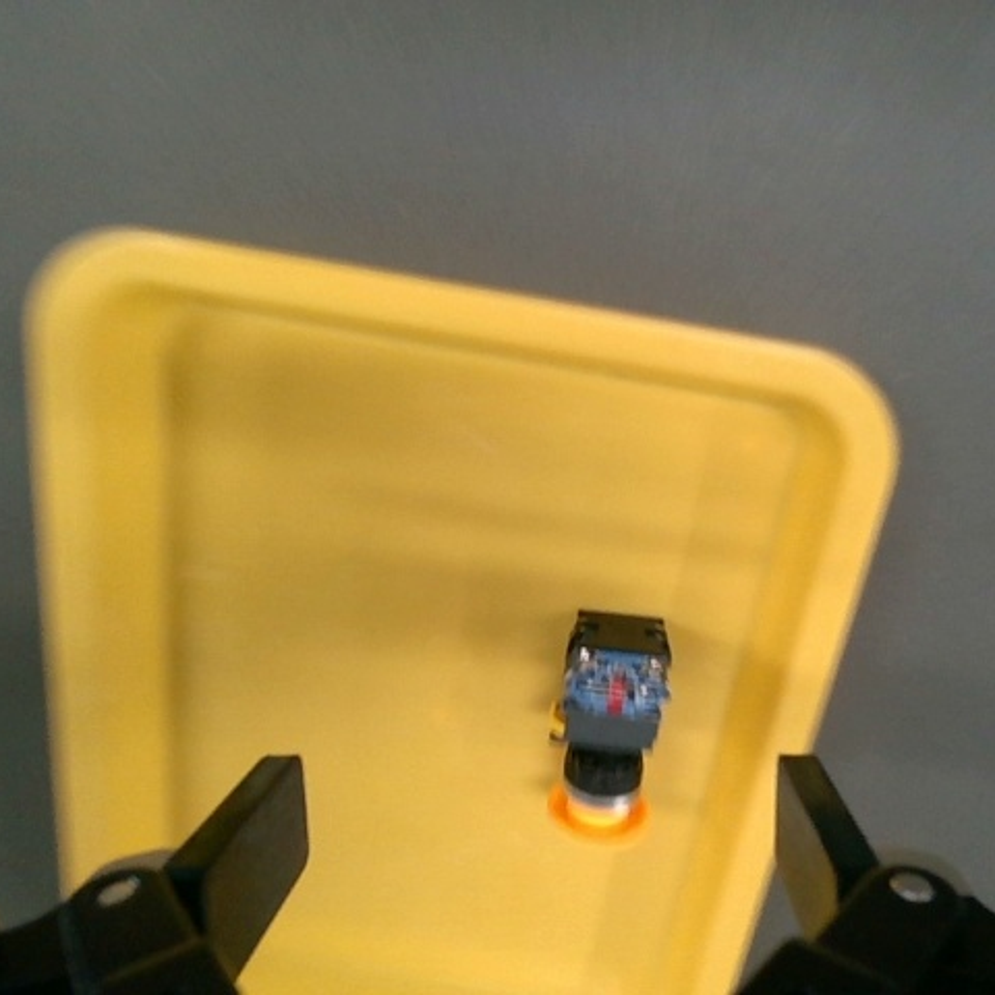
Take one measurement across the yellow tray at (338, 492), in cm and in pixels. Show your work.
Actual size ≈ 26.8 cm
Edges: (41, 583), (817, 719)
Size in pixels = √((817 − 41)² + (719 − 583)²) = 788 px
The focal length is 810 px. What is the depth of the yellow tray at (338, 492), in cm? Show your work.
Distance = focal length × actual size ÷ size in pixels = 810 × 26.8 ÷ 788 = 27.5 cm
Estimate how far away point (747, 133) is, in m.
0.242
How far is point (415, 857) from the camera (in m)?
0.332
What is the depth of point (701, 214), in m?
0.250
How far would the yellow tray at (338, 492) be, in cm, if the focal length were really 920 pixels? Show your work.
Distance = focal length × actual size ÷ size in pixels = 920 × 26.8 ÷ 788 = 31.3 cm
